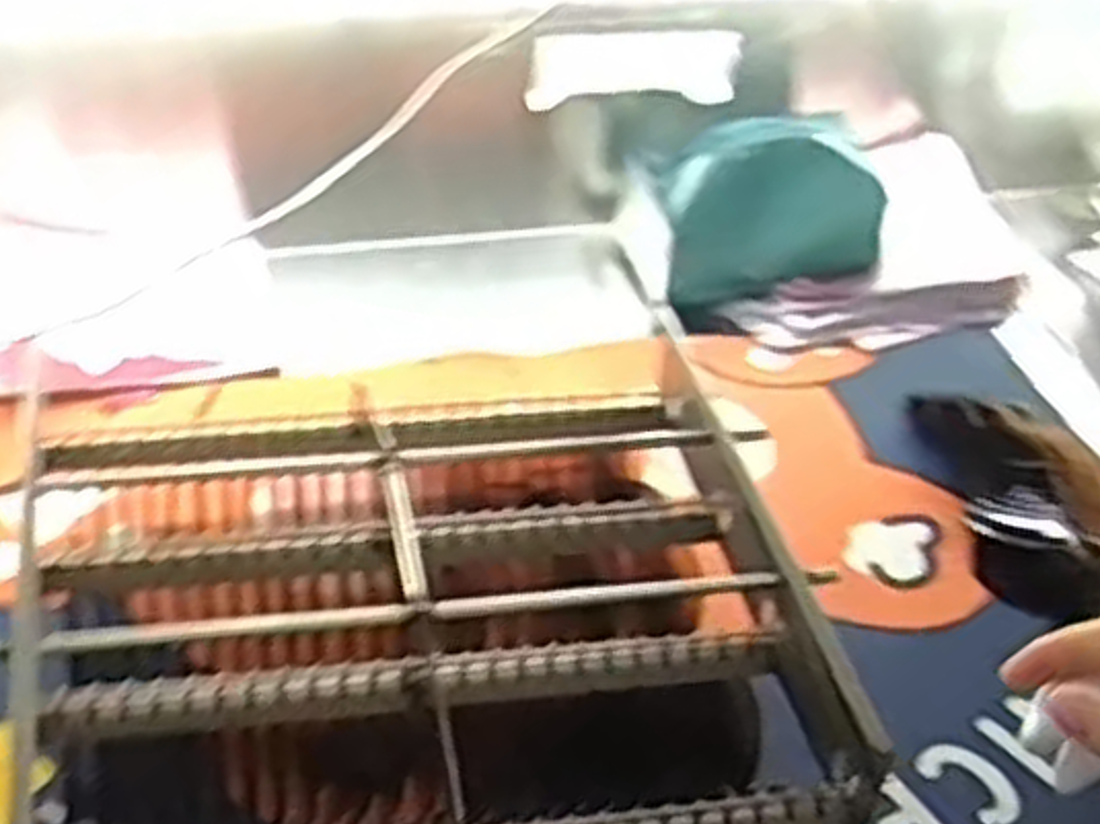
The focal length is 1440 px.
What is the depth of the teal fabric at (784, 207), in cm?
88.1
